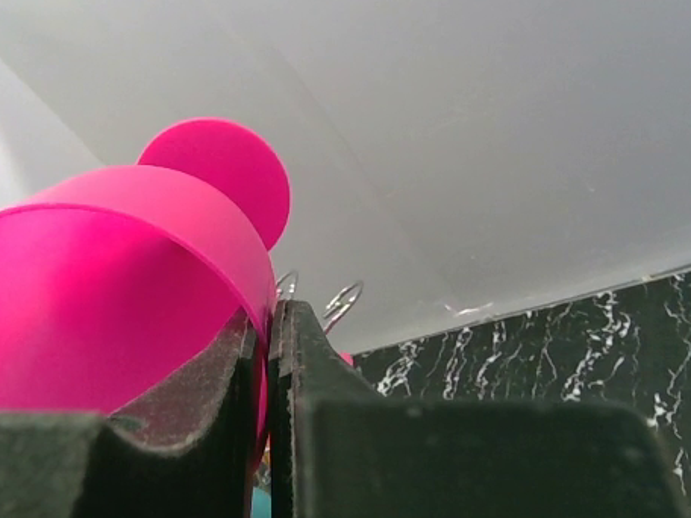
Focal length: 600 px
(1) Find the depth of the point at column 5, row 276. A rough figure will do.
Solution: 16 cm.
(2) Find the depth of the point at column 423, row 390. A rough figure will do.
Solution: 88 cm.
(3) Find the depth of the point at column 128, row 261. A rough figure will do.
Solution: 19 cm.
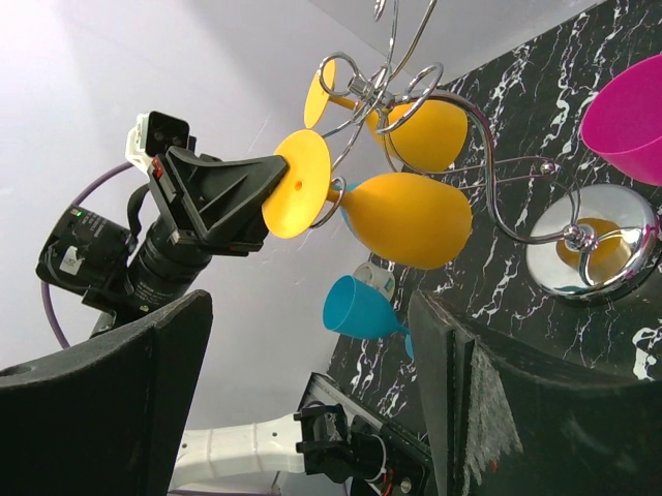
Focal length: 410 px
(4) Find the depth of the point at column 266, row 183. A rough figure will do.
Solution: 29 cm.
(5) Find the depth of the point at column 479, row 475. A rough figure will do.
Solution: 8 cm.
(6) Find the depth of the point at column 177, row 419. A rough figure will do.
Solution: 11 cm.
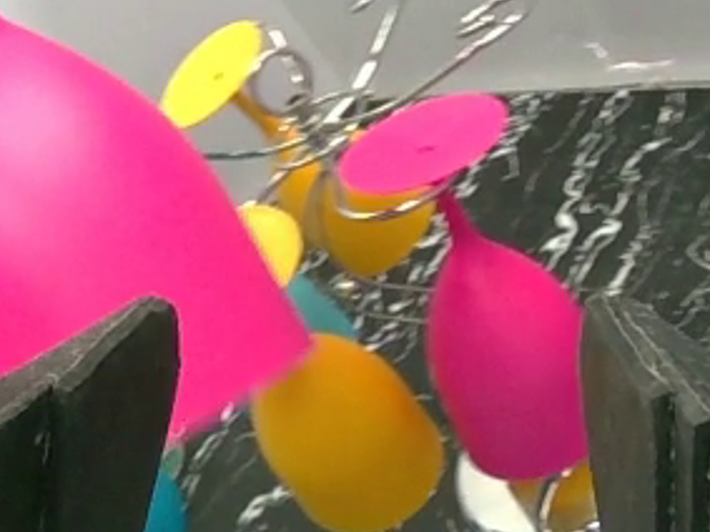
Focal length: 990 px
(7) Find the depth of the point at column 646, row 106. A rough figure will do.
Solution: 89 cm.
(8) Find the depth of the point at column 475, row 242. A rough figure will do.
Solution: 44 cm.
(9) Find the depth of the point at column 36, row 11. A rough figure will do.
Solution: 94 cm.
